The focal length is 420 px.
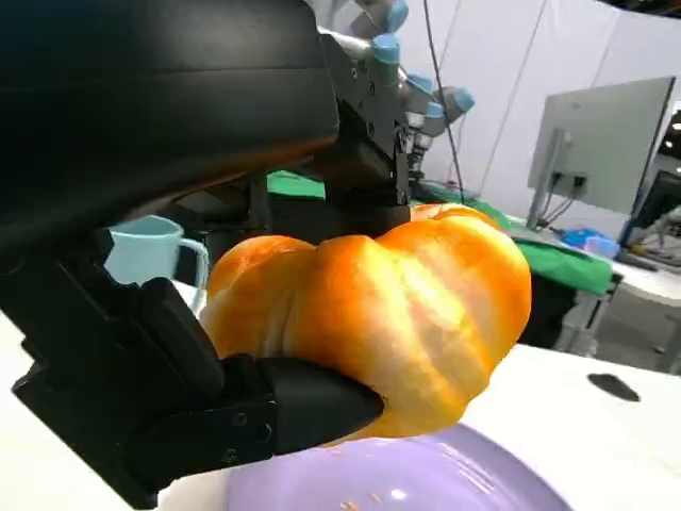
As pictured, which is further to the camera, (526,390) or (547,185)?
(547,185)

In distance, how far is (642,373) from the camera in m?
0.606

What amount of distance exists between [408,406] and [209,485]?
0.179 meters

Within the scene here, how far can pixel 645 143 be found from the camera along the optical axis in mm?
1103

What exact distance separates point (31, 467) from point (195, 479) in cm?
8.2

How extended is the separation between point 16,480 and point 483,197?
82.09 inches

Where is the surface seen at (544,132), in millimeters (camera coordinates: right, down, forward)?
(716, -452, 1504)

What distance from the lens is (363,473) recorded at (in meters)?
0.264

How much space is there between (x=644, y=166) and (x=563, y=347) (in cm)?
58.6

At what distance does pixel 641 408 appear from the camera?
0.489m

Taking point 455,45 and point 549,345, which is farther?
point 455,45

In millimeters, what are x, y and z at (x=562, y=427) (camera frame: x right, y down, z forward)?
(207, 164, 398)

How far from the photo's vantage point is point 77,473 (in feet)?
0.721

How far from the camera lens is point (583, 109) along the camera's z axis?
1.317 metres

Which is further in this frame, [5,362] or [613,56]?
[613,56]

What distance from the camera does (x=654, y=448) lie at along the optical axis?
40.6 cm

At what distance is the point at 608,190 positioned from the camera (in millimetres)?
1226
